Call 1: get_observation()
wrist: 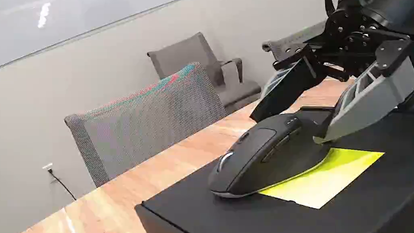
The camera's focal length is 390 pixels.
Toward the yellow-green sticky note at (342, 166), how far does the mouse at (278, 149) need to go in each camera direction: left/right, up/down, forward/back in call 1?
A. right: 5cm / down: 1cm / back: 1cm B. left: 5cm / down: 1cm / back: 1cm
A
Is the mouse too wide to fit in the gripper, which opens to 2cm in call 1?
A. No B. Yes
B
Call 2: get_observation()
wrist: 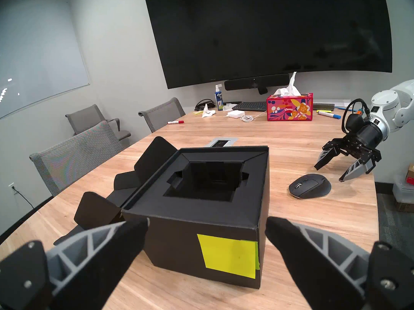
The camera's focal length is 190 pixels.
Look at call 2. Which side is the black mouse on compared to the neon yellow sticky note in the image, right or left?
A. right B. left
A
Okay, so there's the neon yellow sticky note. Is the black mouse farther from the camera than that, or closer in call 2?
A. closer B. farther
B
